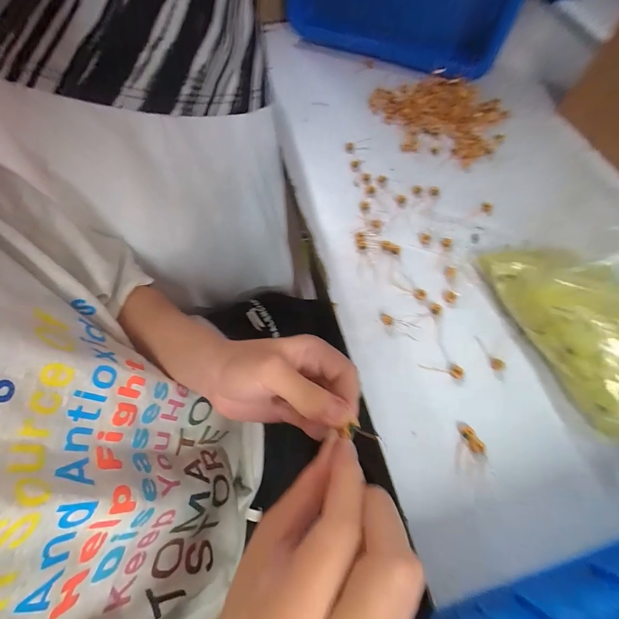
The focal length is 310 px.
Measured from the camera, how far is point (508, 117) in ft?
1.473

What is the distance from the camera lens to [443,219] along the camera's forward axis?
14.94 inches

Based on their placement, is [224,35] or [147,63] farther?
[224,35]

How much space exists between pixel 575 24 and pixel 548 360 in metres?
0.773

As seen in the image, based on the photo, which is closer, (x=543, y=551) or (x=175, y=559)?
(x=543, y=551)

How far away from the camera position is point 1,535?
146 mm

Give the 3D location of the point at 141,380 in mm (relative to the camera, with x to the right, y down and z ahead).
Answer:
(-130, 55, 242)

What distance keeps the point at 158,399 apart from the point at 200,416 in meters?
0.066

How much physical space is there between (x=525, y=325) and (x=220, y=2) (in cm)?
40.0

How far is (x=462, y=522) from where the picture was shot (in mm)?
253

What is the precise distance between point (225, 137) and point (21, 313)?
26.0cm

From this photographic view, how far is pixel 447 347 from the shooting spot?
0.313 meters

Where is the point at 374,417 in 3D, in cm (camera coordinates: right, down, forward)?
(6.1, 10.2, 29.7)

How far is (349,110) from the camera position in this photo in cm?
47.1

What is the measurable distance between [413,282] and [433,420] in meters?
0.143

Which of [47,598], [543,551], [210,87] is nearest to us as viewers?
[47,598]

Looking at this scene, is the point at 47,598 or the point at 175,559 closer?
the point at 47,598

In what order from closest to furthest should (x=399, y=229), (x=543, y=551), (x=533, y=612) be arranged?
(x=533, y=612)
(x=543, y=551)
(x=399, y=229)

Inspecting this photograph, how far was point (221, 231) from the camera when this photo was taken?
16.55 inches

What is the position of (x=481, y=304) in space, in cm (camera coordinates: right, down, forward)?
(18.0, -0.5, 32.7)

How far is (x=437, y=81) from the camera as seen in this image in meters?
0.460

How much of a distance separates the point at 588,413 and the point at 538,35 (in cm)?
78.6

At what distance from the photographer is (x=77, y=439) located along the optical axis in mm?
197
